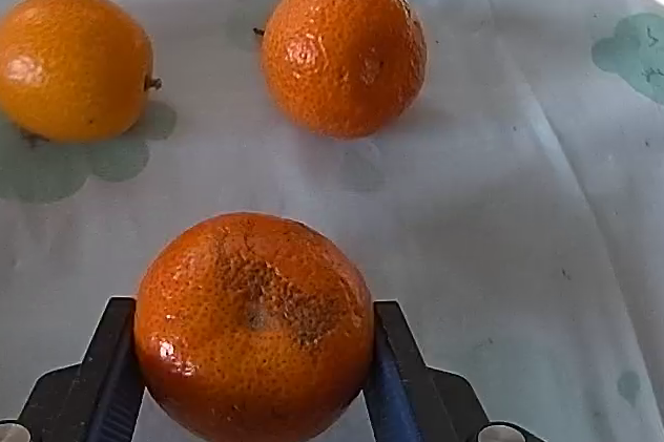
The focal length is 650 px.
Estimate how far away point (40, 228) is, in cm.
14.4
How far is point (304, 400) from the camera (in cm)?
9.4
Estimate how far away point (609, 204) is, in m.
0.160
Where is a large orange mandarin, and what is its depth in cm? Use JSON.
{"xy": [250, 330], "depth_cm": 9.5}
